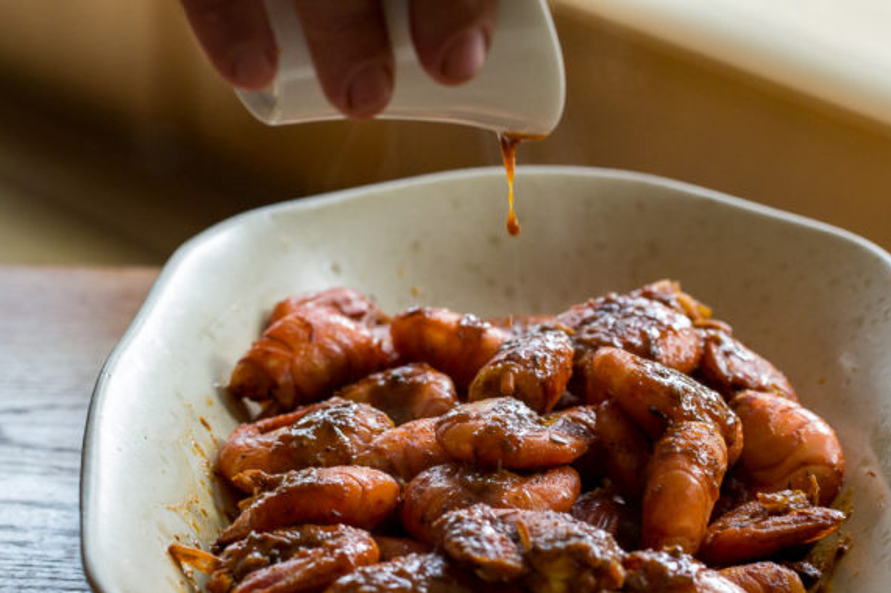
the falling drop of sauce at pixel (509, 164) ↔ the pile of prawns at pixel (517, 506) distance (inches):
4.9
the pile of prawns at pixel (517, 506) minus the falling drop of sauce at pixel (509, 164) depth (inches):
-3.0
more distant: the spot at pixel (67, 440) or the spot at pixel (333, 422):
spot at pixel (67, 440)
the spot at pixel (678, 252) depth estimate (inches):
24.9
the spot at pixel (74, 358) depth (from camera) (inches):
26.5
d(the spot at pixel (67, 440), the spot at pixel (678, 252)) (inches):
8.7
